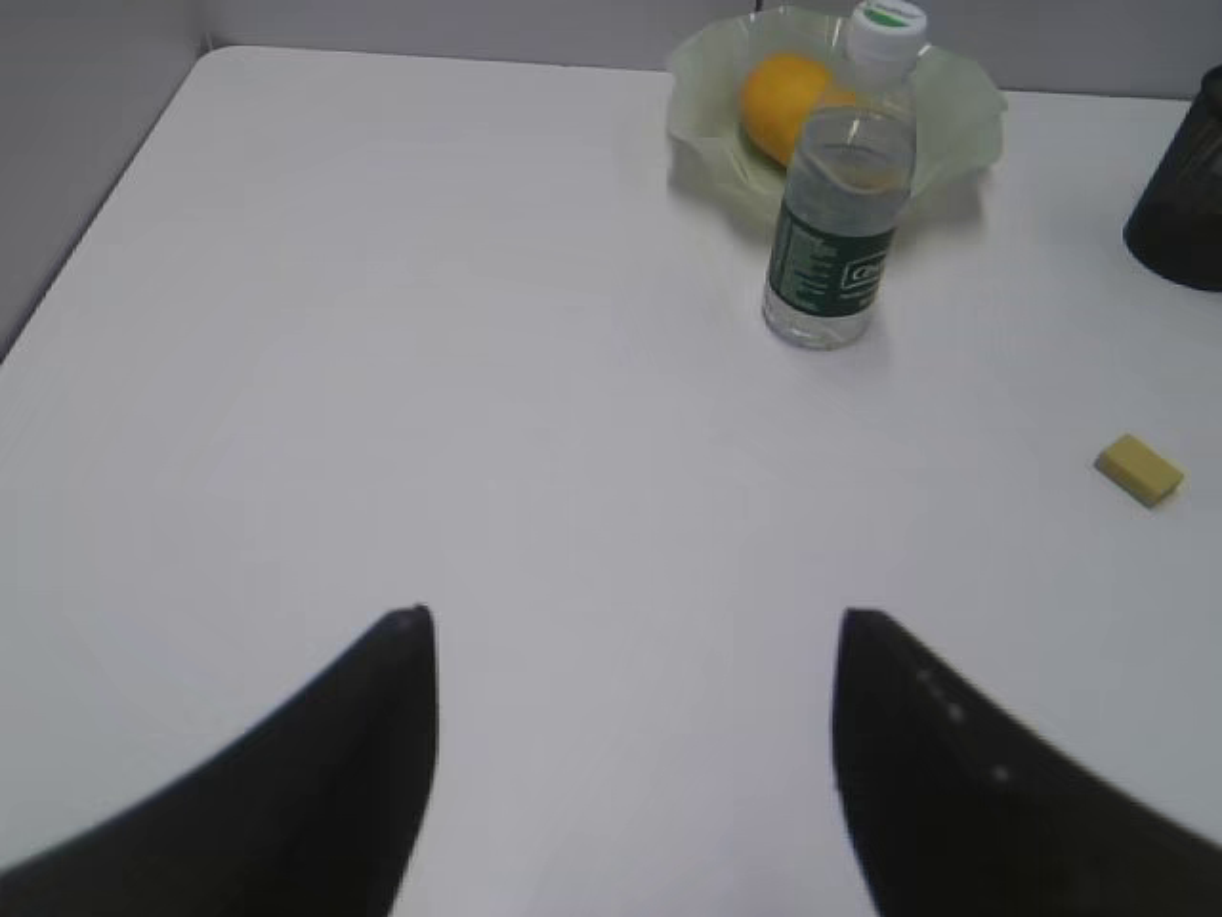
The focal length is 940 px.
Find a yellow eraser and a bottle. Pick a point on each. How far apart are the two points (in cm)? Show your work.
Yellow eraser: at (1131, 463), depth ≈ 44.7 cm
Bottle: at (854, 157), depth ≈ 43.0 cm
Gap across the image ≈ 19.4 cm
Depth gap = 44.7 - 43.0 = 1.7 cm
Distance = √(gap across the image² + depth gap²) = √(19.4² + 1.7²) = 19.5 cm
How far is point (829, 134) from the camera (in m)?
0.432
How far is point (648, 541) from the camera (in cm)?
41.9
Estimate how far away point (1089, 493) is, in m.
0.448
